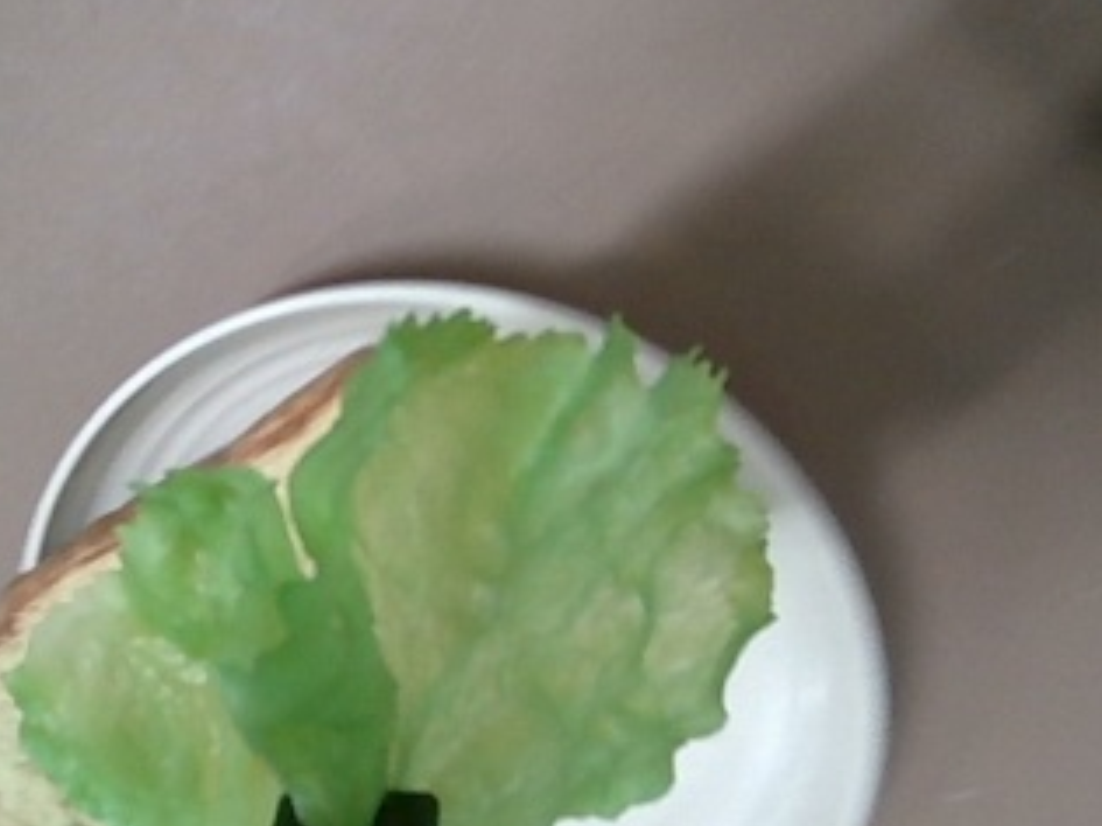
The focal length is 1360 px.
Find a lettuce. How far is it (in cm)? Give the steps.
Pixel: (495, 603)
Edge pixels: (24, 734), (754, 501)
Span in the image = sqrt((754 - 24)^2 + (734 - 501)^2) = 766 px
Real span ≈ 9.9 cm
Distance = focal length * real span / span in the image = 1360 * 9.9 / 766 = 17.6 cm
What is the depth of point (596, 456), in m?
0.171
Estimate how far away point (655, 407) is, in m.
0.173
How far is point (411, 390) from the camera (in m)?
0.166
